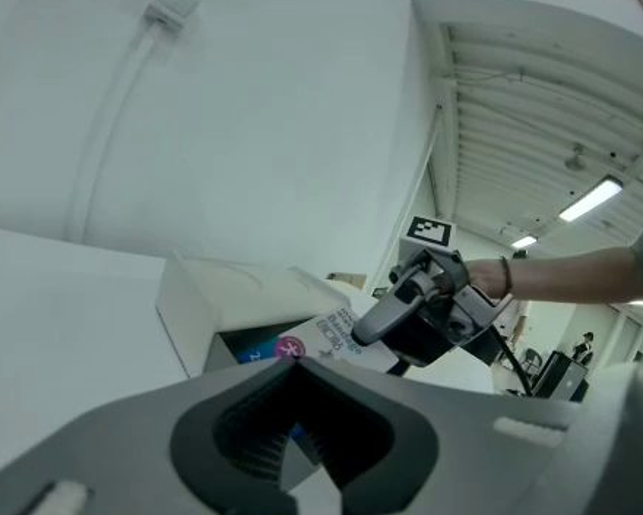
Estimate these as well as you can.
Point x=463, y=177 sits 131 inches from the camera.
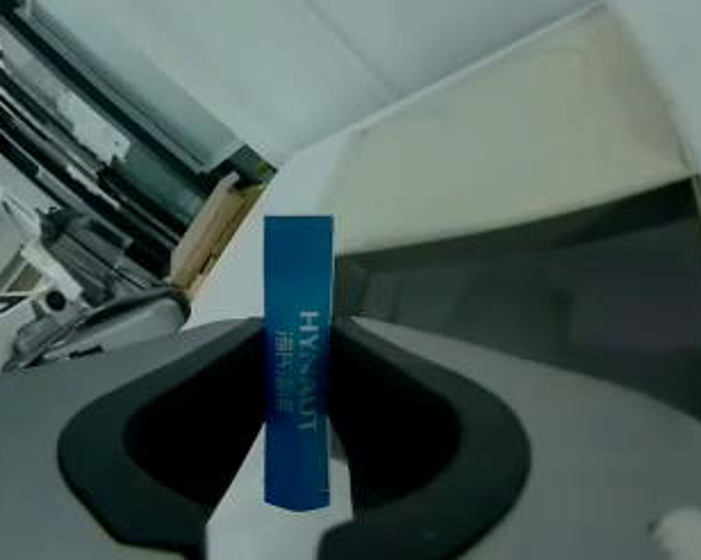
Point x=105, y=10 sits 18 inches from the camera.
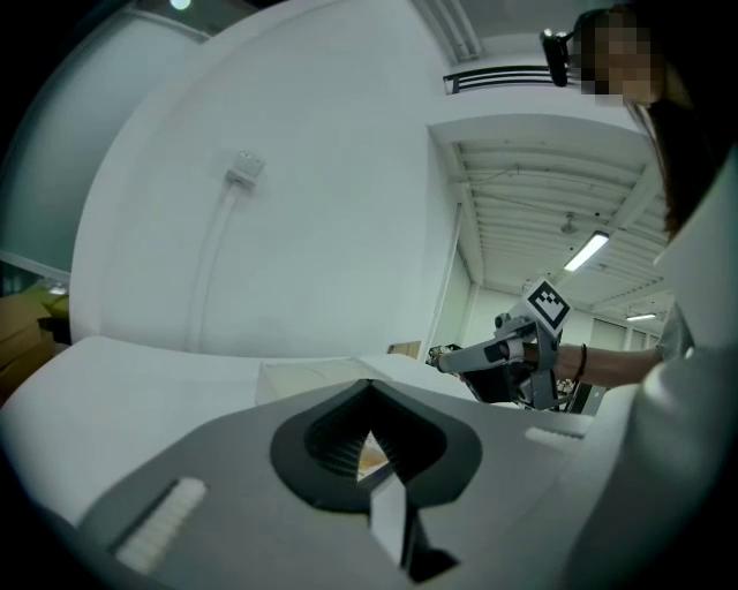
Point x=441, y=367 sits 8 inches from the camera.
